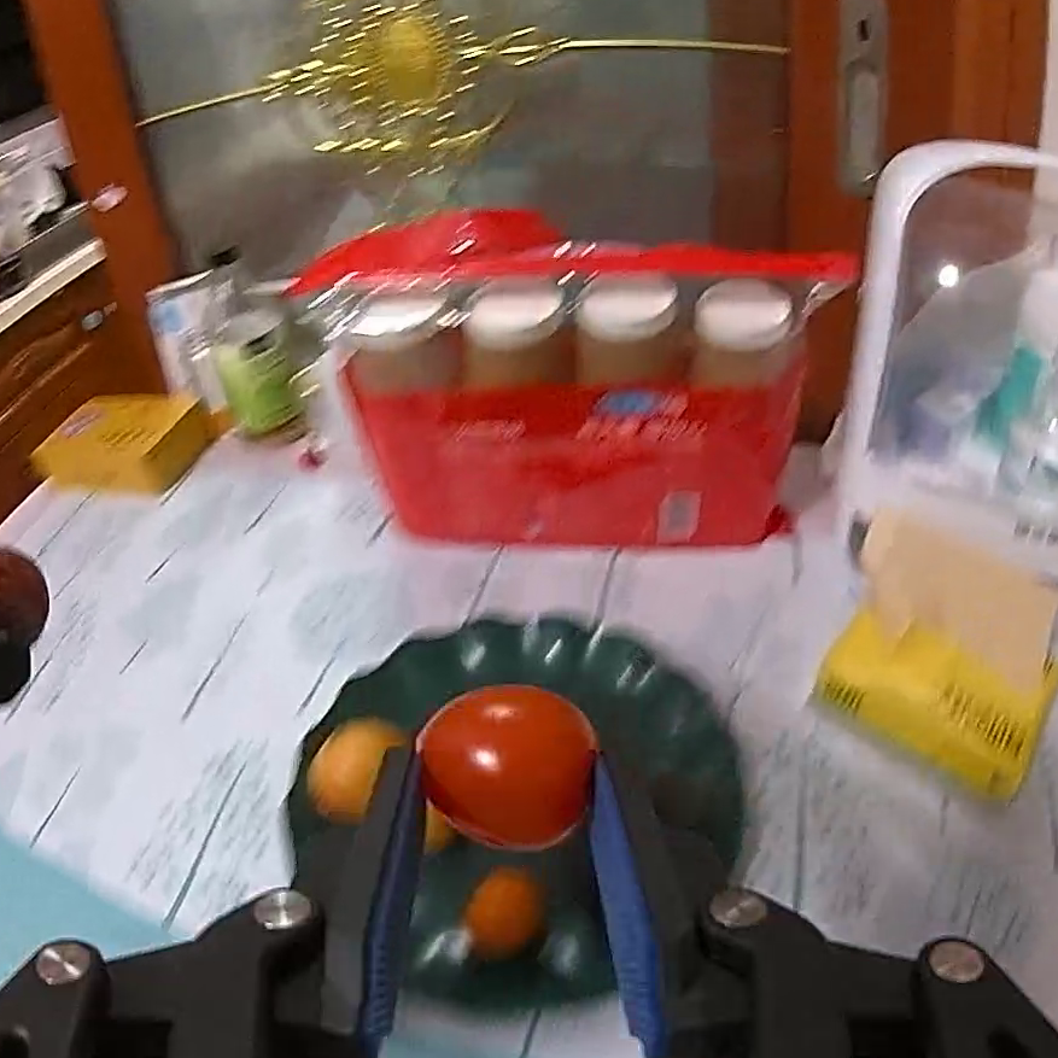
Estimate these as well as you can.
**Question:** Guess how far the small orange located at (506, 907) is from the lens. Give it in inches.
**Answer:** ~12.0 in

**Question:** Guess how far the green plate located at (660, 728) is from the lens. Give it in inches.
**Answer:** ~15.6 in

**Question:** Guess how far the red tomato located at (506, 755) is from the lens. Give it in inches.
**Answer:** ~4.3 in

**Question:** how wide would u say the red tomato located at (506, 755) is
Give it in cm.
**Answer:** ~2.8 cm

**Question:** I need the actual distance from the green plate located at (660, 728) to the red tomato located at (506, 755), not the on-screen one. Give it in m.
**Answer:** ~0.305 m

